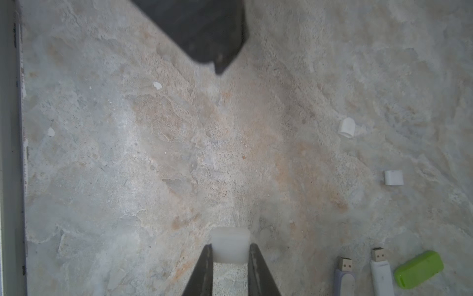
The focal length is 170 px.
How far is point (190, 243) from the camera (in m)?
0.169
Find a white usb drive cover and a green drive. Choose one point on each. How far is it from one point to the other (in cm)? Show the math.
White usb drive cover: pixel (230, 239), depth ≈ 8.5 cm
Green drive: pixel (418, 268), depth ≈ 18.5 cm
Offset in the image plane ≈ 22.4 cm
Depth offset = 18.5 - 8.5 = 10.0 cm
Distance = √(offset in the image plane² + depth offset²) = √(22.4² + 10.0²) = 24.5 cm
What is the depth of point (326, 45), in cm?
20.9
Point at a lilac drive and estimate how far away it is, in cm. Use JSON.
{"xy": [344, 273], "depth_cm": 17.9}
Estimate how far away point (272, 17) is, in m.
0.205
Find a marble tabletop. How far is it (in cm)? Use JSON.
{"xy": [127, 167], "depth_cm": 16.9}
